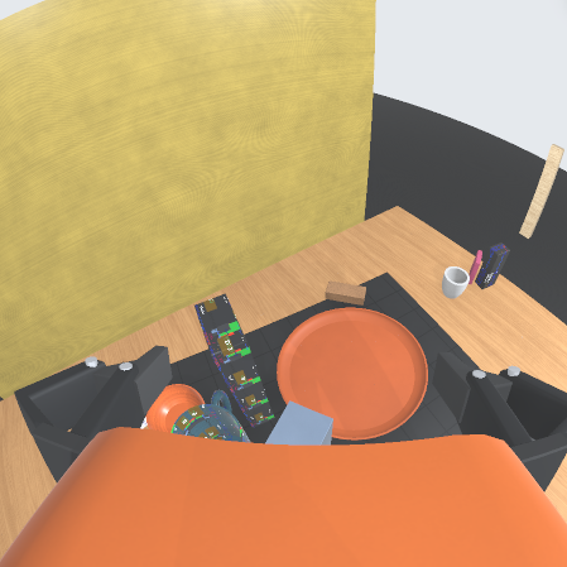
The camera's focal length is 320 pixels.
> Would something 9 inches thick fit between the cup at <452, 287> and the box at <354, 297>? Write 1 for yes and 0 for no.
0
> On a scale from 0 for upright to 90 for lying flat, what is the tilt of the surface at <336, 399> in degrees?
Approx. 90 degrees
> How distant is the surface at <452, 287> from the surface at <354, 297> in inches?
Approx. 7 inches
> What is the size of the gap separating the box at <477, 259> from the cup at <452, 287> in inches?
Approx. 1 inch
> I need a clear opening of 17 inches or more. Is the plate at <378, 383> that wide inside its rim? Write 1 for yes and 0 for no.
0
